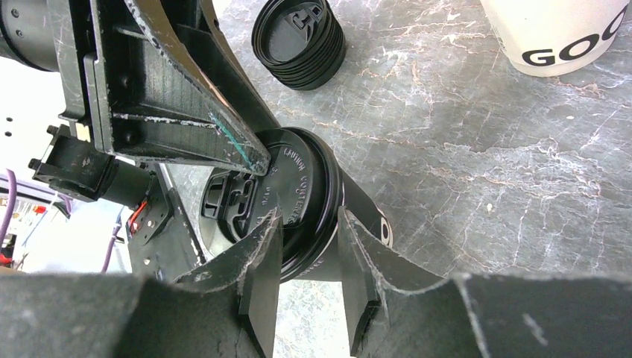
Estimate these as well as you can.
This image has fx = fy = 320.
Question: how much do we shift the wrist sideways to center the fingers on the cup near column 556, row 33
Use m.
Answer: right: 0.139

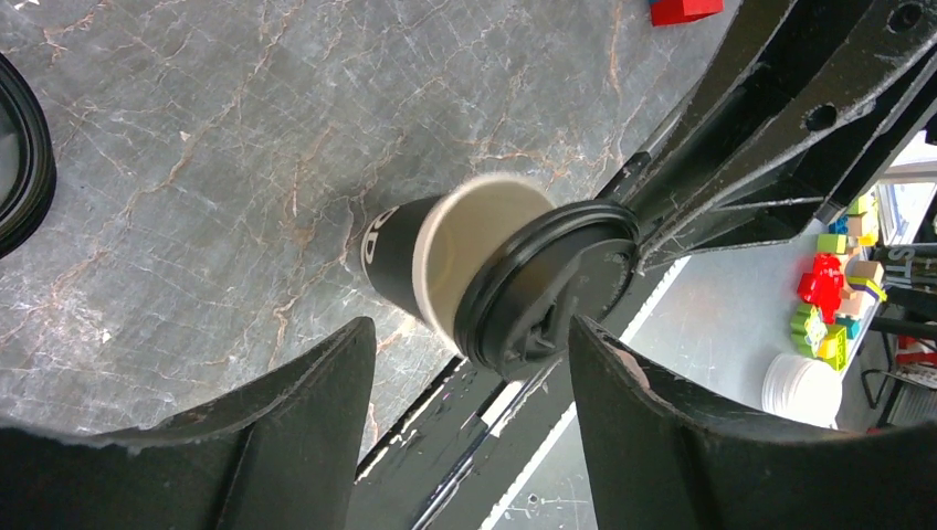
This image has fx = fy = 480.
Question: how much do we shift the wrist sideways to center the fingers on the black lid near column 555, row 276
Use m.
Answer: right: 0.030

